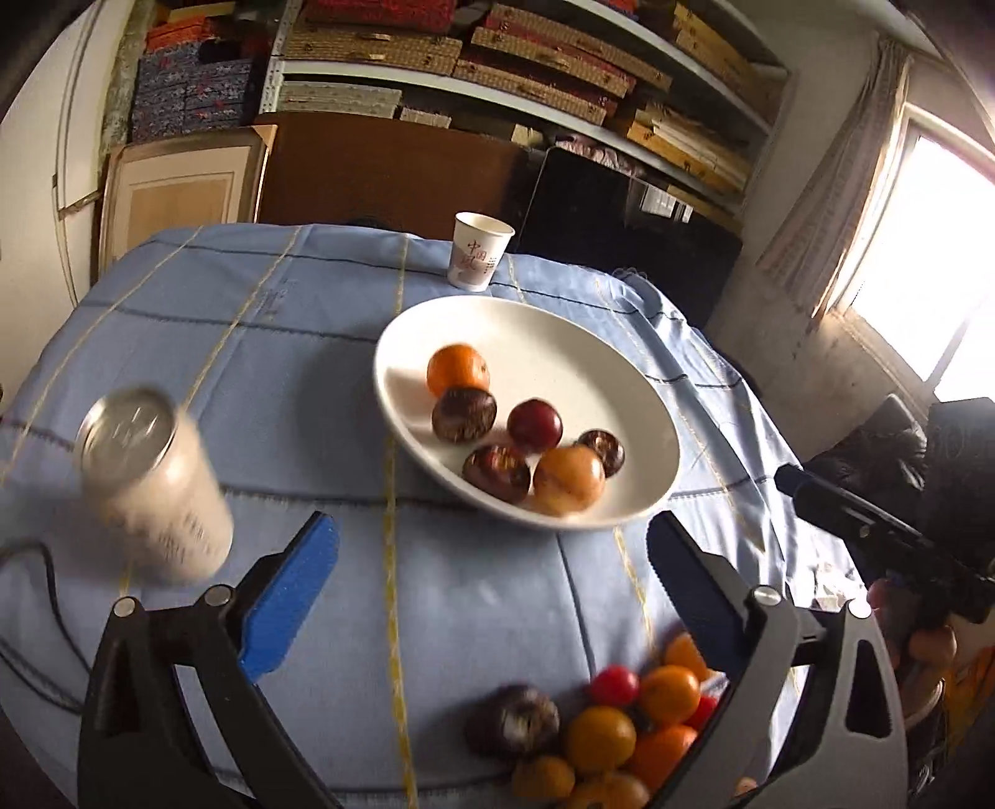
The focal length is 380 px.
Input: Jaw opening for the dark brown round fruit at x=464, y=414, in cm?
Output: 4.1 cm.
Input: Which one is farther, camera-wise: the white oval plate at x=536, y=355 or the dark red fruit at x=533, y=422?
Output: The white oval plate.
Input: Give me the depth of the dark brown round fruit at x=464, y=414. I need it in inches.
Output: 9.5 in.
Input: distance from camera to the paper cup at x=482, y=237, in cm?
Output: 39.9 cm.
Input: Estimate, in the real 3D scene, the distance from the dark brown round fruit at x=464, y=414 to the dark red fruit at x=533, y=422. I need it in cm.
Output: 4.6 cm.
